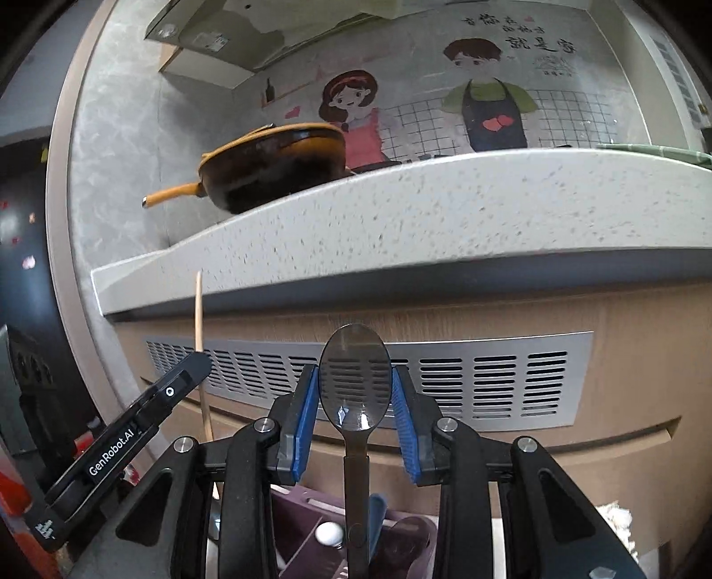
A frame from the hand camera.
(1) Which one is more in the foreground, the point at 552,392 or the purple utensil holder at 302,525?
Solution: point at 552,392
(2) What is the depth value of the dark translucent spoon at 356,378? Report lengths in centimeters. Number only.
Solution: 12.3
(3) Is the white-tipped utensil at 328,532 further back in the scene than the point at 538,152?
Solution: Yes.
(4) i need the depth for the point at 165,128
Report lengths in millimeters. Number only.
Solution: 544
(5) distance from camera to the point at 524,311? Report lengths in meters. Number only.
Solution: 0.144
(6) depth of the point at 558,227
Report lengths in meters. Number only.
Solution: 0.103
